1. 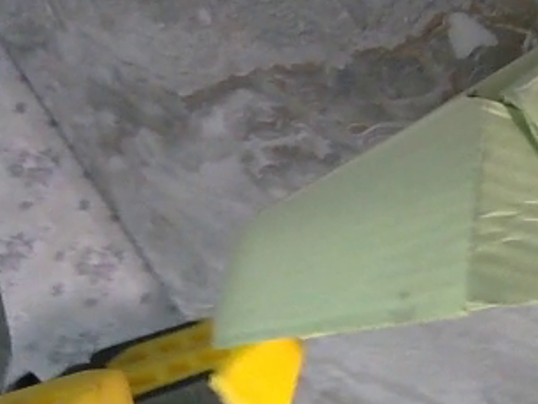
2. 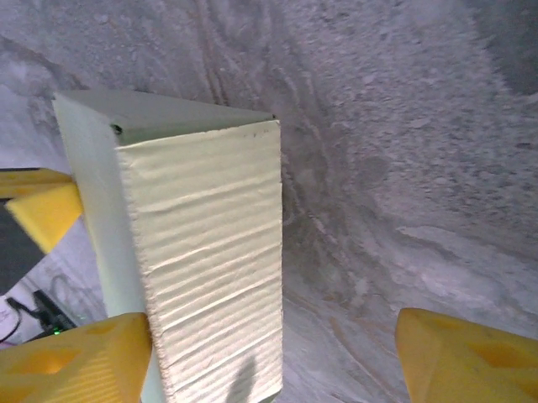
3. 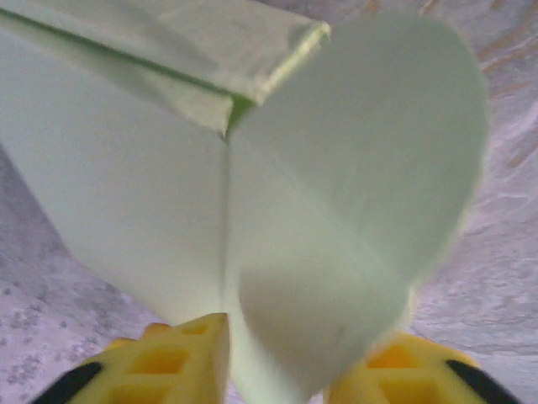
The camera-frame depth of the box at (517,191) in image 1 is 11 centimetres.
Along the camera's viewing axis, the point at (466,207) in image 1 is 11 centimetres out.
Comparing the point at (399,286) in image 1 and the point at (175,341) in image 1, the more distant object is the point at (175,341) in image 1.
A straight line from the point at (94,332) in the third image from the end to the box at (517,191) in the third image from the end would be 67 centimetres long.
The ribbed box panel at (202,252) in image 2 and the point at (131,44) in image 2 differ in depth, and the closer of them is the ribbed box panel at (202,252) in image 2.
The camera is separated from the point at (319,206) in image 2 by 14 centimetres.
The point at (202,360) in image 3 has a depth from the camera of 7 centimetres.
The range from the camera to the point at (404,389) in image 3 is 6 centimetres.
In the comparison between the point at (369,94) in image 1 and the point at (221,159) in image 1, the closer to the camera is the point at (369,94) in image 1.
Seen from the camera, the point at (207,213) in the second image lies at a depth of 9 centimetres.
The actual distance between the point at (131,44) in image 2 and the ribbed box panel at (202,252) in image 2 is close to 15 centimetres.
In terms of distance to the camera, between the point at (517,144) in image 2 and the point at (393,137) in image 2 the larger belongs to the point at (393,137) in image 2.
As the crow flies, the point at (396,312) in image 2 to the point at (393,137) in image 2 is 7 centimetres.
